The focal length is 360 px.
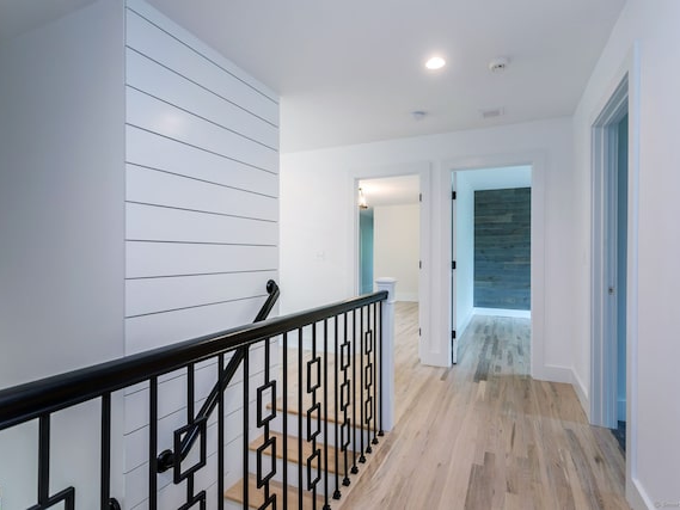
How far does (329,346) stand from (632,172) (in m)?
3.47

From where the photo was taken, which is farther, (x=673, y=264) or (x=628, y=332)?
(x=628, y=332)

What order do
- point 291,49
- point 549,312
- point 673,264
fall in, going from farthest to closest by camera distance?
point 549,312 → point 291,49 → point 673,264

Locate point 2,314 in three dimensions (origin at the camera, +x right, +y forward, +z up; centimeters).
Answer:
(-186, 204, -33)

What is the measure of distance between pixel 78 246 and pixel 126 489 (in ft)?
3.87

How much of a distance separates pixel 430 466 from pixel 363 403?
0.57 m

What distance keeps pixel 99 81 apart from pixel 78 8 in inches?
16.3

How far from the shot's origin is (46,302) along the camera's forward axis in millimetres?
1881

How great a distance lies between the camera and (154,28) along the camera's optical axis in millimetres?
1867

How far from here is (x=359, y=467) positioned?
204 cm

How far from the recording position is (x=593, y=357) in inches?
96.0

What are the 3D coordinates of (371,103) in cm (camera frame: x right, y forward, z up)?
(26, 298, 127)

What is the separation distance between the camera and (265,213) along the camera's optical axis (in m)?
2.69

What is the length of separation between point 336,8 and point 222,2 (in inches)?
22.5

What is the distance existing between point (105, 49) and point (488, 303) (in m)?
7.04

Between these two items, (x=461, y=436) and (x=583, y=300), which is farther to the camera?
(x=583, y=300)

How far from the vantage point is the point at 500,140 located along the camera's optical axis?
11.4ft

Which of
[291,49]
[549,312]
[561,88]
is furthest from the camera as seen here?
[549,312]

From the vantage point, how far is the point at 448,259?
3685 millimetres

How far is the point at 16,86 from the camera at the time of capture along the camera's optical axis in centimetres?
203

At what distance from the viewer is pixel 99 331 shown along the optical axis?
1.74 meters

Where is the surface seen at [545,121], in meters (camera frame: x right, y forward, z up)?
(1.94, 3.31, 1.26)

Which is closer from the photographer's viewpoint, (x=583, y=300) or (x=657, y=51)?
(x=657, y=51)
